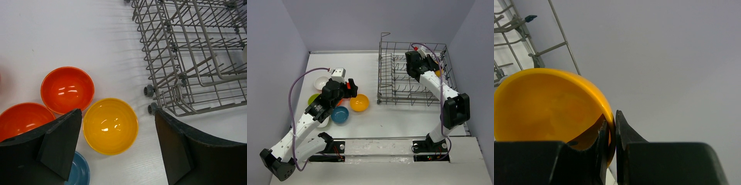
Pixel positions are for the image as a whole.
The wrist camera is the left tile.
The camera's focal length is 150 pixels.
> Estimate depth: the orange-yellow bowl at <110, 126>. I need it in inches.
14.0 in
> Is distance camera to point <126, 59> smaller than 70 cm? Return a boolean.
true
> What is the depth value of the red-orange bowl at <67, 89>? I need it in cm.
35.2 cm
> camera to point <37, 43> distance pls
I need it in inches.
15.4 in
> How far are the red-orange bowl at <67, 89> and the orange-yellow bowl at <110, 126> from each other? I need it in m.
0.132 m
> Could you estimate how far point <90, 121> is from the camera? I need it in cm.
33.7 cm
